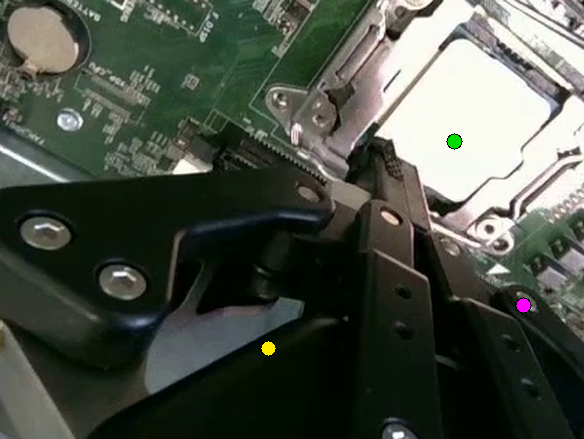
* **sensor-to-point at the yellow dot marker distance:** 3.2 in.
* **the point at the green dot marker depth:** 6.5 in.
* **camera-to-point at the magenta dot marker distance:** 4.6 in.
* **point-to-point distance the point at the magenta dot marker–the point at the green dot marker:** 2.6 in.
